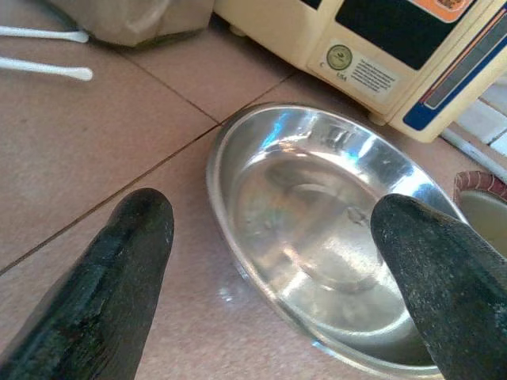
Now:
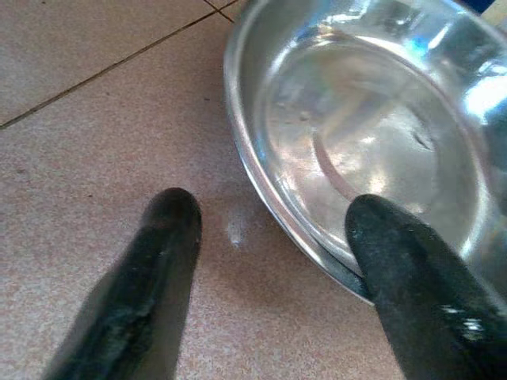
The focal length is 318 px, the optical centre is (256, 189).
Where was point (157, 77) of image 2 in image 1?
[172, 185]
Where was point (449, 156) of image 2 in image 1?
hidden
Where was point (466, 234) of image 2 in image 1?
hidden
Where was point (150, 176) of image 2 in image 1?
hidden
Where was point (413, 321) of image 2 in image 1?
on the gripper
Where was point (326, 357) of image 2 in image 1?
out of view
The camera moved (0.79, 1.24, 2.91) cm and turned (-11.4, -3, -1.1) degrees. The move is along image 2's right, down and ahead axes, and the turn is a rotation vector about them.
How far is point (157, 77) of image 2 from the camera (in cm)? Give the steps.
Same point in image 1: (172, 185)
Lens distortion: small
Corrected for the turn = (172, 185) rotated by (11.4, 3, 1.1) degrees = (189, 120)
Shift in y = 120 − 77 = 43 px
Pixels from centre = 120 − 189 = -69 px
Depth = (focal length × move down − pixels from centre × move ahead) ÷ shift = (318 × 1.24 − (-69) × 2.91) ÷ 43 = (394.32 − (-200.79)) ÷ 43 = 595.11 ÷ 43 = 13.8 cm
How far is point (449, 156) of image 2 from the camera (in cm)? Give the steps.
Same point in image 1: hidden, so can't triangulate
Depth ≈ 16.4 cm
